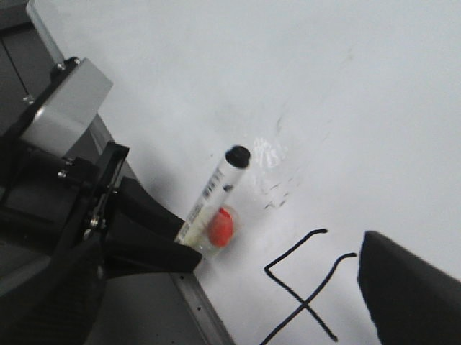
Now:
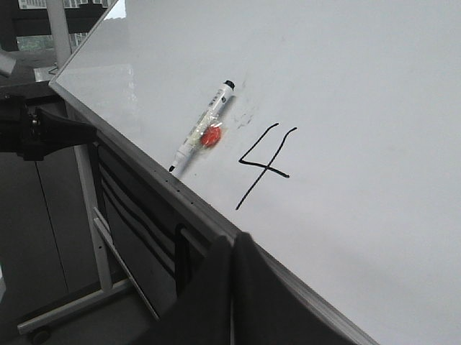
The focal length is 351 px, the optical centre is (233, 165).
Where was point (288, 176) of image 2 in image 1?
[336, 338]
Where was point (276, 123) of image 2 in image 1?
[323, 230]
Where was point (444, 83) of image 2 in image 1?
out of view
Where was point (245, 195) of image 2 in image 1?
[270, 334]
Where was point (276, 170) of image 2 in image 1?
[319, 318]
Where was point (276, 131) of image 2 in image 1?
[323, 243]
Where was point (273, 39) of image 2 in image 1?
[330, 55]
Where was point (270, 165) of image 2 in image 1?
[310, 303]
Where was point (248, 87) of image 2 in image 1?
[285, 135]
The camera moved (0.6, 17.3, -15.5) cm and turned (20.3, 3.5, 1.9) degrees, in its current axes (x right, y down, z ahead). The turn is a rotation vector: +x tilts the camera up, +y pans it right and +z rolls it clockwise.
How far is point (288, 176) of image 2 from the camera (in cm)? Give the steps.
Match in image 1: (336, 338)
Lens distortion: small
Without the rotation = (336, 338) rotated by (-20.3, -3.5, -1.9) degrees = (349, 524)
Parallax in y = 524 - 176 = 348 px
Pixels from centre = 524 - 165 = 359 px
Depth = (focal length * move down - pixels from centre * move ahead) / parallax = (351 * 17.3 - 359 * (-15.5)) / 348 = (6072.3 - (-5564.5)) / 348 = 11636.8 / 348 = 33.4 cm
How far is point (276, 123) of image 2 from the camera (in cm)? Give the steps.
Match in image 1: (323, 230)
Lens distortion: small
Without the rotation = (323, 230) rotated by (-20.3, -3.5, -1.9) degrees = (316, 369)
Parallax in y = 369 - 123 = 246 px
Pixels from centre = 369 - 165 = 204 px
Depth = (focal length * move down - pixels from centre * move ahead) / parallax = (351 * 17.3 - 204 * (-15.5)) / 246 = (6072.3 - (-3162)) / 246 = 9234.3 / 246 = 37.5 cm
